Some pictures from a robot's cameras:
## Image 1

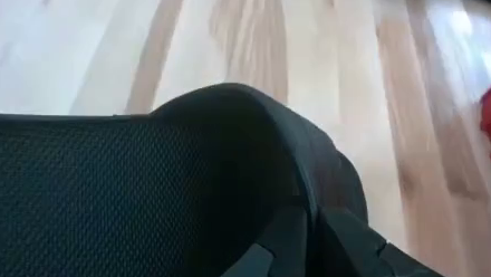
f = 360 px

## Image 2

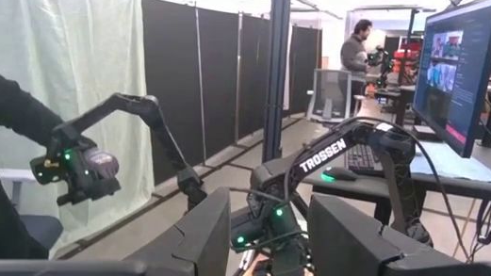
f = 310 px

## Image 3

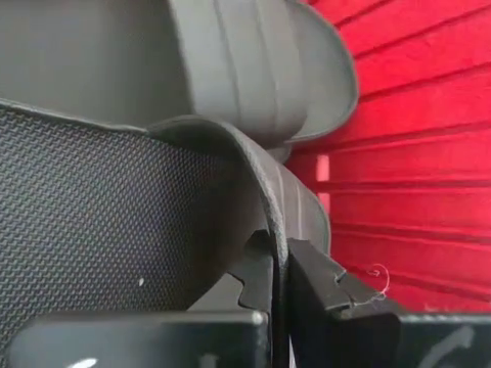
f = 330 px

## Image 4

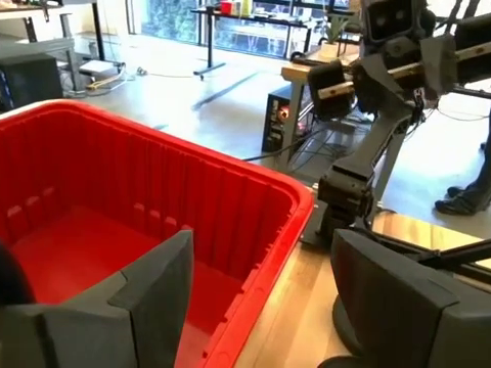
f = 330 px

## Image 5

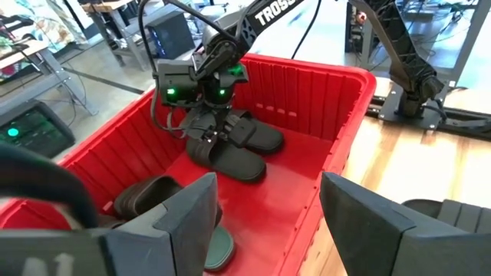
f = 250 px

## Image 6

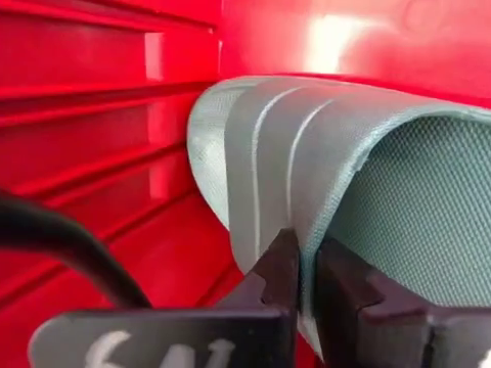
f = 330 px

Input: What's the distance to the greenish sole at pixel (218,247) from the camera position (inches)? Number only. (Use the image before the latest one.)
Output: 18.3
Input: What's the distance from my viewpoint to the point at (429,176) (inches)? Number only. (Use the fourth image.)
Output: 104.1
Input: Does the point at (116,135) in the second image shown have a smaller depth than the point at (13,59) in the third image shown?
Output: Nope.
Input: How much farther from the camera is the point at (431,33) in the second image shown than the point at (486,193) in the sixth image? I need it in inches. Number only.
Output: 45.7
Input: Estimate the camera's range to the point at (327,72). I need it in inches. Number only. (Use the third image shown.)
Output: 8.0
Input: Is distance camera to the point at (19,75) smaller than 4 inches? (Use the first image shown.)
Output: Nope.
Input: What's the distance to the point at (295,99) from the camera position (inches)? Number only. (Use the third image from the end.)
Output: 72.7
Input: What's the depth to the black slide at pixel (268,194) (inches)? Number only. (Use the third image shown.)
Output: 3.7
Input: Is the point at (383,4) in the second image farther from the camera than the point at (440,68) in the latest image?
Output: Yep.
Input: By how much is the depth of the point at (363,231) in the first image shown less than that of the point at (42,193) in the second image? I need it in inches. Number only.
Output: 70.9
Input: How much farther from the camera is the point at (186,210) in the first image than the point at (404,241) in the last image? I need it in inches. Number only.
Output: 1.1
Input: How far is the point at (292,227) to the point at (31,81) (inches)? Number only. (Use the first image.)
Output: 8.0
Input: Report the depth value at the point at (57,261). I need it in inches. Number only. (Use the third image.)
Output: 4.0
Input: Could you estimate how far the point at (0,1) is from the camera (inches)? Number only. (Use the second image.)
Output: 63.4
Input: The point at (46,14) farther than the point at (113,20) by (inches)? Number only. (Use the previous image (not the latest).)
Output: 51.6
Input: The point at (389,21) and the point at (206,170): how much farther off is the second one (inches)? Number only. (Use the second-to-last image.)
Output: 8.0
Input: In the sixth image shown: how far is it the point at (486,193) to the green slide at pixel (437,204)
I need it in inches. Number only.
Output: 0.6
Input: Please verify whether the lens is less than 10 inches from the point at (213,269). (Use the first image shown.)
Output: Yep.
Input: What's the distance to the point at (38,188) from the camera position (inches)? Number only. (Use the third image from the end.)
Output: 20.7
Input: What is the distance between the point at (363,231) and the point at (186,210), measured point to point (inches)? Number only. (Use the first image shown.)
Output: 3.6
